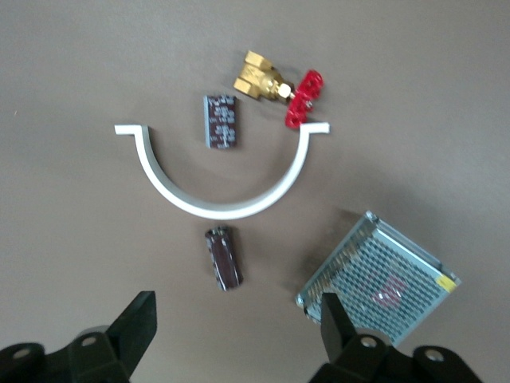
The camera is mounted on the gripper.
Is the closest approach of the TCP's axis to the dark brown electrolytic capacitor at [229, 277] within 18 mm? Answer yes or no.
no
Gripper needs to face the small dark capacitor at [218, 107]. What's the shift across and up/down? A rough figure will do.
left: 24 mm and up: 130 mm
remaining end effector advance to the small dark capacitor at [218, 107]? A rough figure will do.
approximately 120 mm
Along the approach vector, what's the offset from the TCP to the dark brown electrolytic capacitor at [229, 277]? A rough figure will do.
approximately 154 mm
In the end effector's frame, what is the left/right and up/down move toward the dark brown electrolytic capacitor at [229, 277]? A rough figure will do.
left: 19 mm and down: 37 mm
